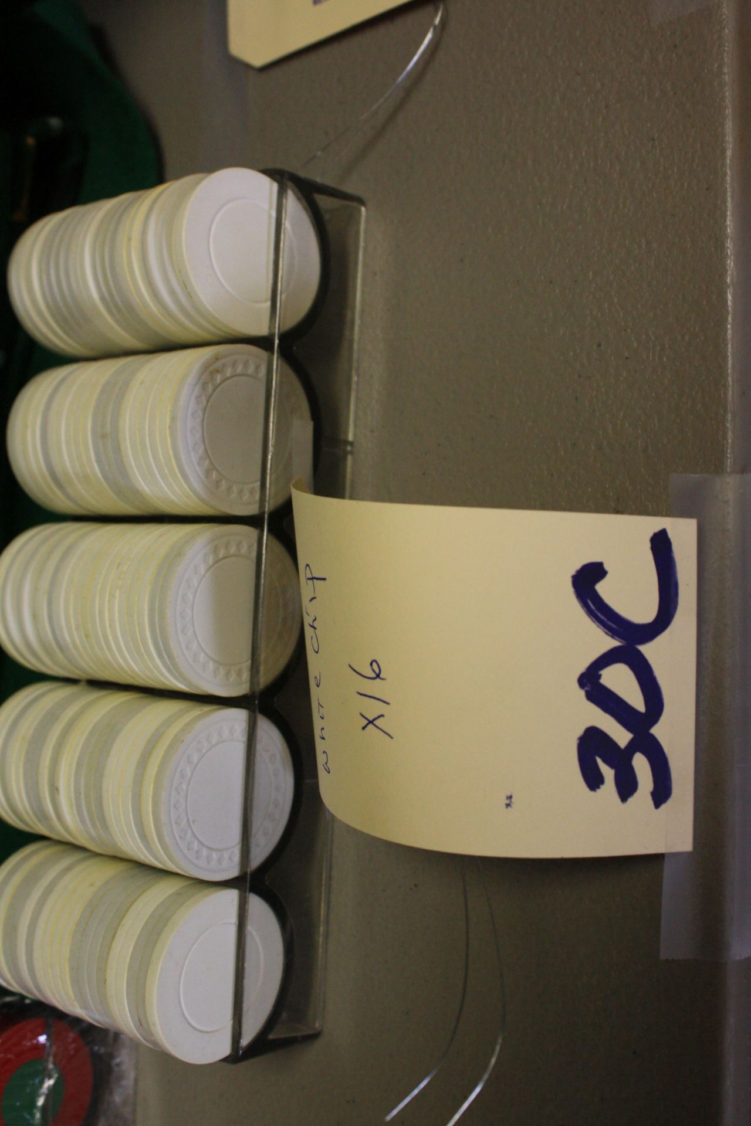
The white poker chip @ (244,251) measures 0.039 m across.
The estimate for the length of the clear acrylic chip rack is 0.198 m.
